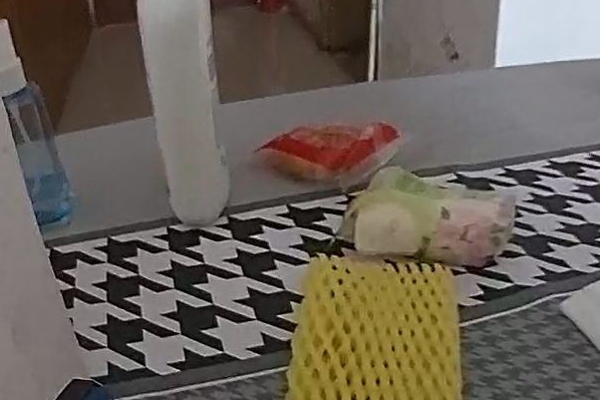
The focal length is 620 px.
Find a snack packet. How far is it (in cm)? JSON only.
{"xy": [406, 214], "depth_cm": 30.8}
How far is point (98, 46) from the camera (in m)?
3.099
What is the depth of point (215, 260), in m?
0.322
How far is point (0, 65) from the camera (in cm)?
29.3
